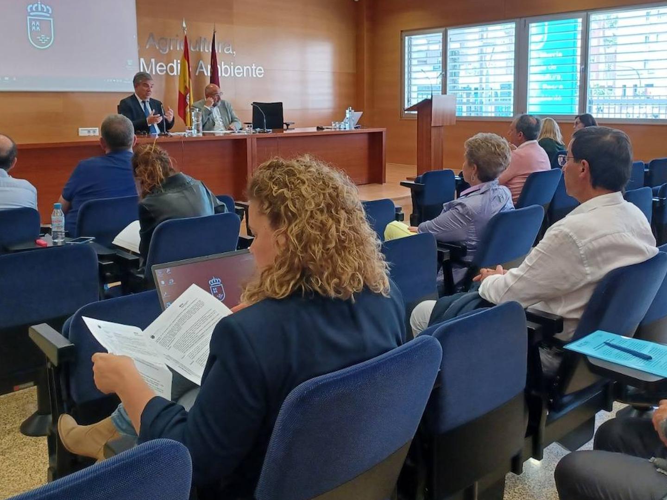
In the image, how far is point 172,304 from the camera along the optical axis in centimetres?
169

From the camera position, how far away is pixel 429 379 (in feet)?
4.67

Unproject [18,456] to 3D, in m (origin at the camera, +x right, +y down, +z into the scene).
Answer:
(-1.23, 0.81, 2.62)

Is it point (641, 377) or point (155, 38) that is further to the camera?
point (155, 38)

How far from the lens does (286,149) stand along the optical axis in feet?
25.5

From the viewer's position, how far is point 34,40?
7690mm

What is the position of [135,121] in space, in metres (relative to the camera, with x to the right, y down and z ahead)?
(-2.07, -1.34, 7.02)

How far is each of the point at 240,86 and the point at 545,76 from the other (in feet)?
14.6

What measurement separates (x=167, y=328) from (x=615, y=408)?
2.14 m

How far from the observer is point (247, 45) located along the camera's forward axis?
9.90m

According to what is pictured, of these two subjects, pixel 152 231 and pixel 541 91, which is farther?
pixel 541 91

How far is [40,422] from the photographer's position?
2.81 meters

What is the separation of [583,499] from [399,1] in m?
10.7

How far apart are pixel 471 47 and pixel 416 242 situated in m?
8.47

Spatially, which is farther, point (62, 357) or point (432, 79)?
point (432, 79)

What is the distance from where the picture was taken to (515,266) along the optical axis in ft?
11.8

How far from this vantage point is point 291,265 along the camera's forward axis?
1.36 metres

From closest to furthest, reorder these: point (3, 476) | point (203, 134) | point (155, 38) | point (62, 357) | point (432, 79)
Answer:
point (62, 357)
point (3, 476)
point (203, 134)
point (155, 38)
point (432, 79)

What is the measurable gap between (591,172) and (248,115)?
8.10 metres

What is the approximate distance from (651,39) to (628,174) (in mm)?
7301

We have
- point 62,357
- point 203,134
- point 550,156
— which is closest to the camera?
point 62,357

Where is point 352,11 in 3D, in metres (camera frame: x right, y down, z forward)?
(0.32, -4.09, 11.45)

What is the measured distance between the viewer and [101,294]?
323cm
